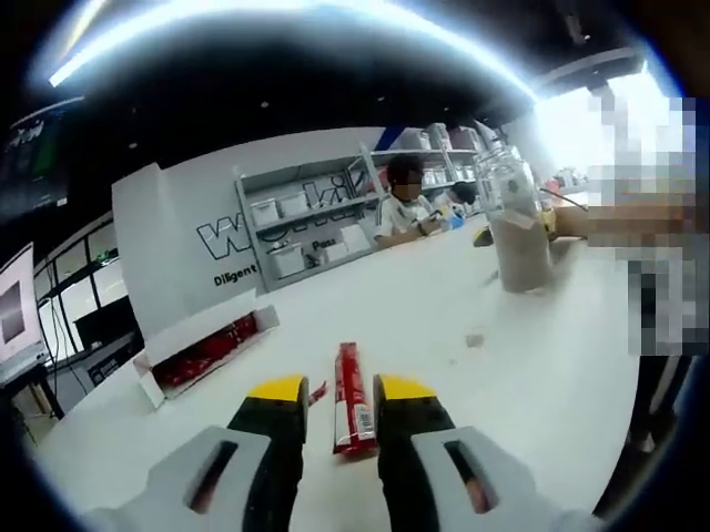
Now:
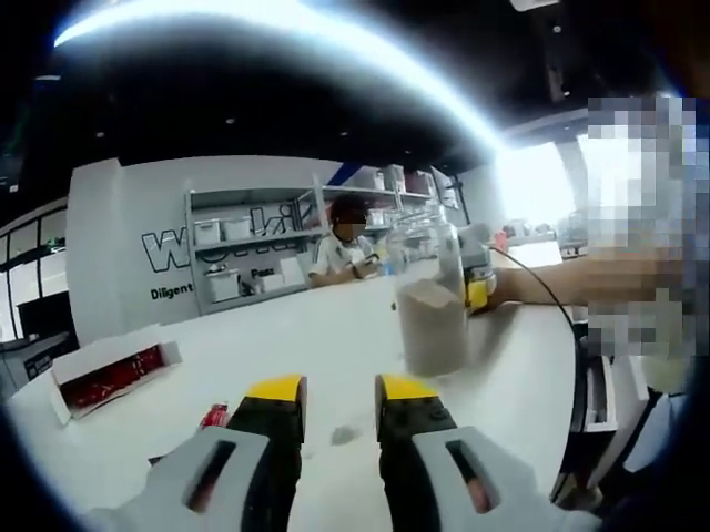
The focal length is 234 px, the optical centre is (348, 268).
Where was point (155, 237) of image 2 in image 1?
[211, 227]
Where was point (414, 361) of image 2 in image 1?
[509, 281]
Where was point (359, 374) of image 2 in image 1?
[463, 299]
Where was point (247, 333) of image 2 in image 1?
[335, 291]
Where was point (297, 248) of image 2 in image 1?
[356, 216]
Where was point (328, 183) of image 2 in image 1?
[375, 149]
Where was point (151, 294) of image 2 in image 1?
[214, 281]
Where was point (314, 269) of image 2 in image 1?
[379, 232]
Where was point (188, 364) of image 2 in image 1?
[284, 327]
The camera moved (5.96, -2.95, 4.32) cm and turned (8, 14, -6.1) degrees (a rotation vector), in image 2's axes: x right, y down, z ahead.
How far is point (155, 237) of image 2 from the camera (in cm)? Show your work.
Match in image 1: (211, 227)
Lens distortion: too large to triangulate
Estimated depth ≈ 194.1 cm
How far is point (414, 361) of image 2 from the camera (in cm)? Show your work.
Match in image 1: (509, 281)
Lens distortion: too large to triangulate
Estimated depth ≈ 22.1 cm
